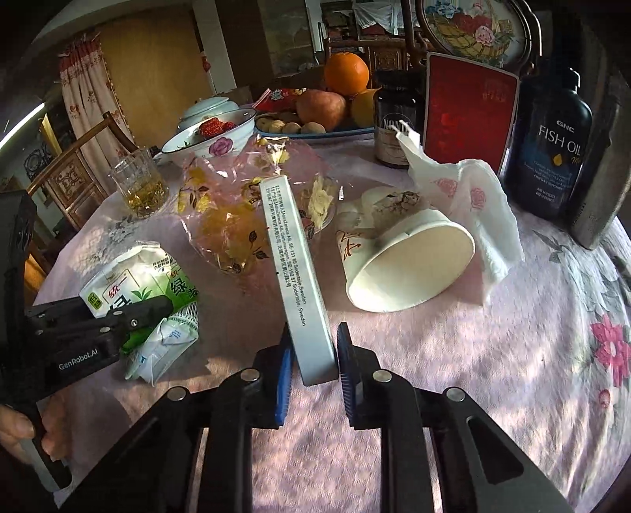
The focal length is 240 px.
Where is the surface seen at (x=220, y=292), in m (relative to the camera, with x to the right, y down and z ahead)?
(-0.074, 0.018, 0.175)

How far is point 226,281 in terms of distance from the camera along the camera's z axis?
0.181 meters

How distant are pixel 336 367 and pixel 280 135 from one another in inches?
12.93

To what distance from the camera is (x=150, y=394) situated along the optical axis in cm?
12.6

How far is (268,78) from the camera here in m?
1.631

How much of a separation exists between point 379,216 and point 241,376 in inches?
4.96

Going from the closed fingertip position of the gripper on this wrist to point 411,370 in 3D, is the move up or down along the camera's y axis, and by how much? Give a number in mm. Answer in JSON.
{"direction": "down", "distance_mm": 21}

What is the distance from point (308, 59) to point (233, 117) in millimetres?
2910

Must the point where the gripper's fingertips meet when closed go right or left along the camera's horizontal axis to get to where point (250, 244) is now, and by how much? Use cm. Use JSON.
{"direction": "left", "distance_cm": 3.9}

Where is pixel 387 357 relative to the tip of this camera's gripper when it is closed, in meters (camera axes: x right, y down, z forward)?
(0.040, 0.015, 0.001)

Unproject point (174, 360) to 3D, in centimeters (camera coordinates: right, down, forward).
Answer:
(-10.1, 6.5, 14.2)

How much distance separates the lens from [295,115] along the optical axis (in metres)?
0.346

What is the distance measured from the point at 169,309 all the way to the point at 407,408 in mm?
151

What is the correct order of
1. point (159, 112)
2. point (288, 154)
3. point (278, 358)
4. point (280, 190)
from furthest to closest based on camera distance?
point (159, 112) → point (288, 154) → point (280, 190) → point (278, 358)

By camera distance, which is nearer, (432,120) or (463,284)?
(463,284)

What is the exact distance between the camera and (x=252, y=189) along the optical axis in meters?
0.131

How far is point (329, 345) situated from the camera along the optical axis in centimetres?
9.4

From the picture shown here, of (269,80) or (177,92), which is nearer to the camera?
(177,92)

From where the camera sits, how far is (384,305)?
0.461ft

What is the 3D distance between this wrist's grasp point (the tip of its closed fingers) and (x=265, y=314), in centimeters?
4.7

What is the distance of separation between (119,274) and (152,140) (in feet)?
6.528

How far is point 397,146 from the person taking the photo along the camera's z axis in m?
0.237

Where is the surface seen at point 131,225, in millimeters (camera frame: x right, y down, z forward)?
(-266, -62, 270)

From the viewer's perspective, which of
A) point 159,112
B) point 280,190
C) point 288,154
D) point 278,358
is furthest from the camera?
point 159,112

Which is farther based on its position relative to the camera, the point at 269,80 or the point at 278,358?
the point at 269,80

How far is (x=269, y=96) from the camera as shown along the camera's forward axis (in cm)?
39.1

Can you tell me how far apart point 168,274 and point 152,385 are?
8.2cm
